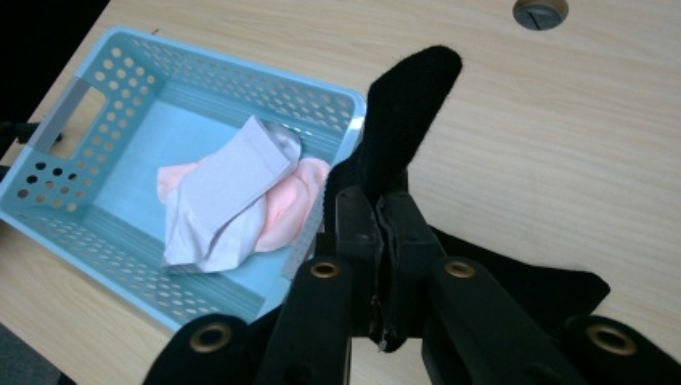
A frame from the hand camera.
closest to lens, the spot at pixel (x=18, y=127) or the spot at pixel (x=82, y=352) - the spot at pixel (x=82, y=352)
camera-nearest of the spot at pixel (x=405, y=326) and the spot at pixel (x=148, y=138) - the spot at pixel (x=405, y=326)
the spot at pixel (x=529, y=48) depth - 0.33 m
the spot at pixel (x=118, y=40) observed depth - 0.35 m
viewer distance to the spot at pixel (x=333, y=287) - 0.07 m
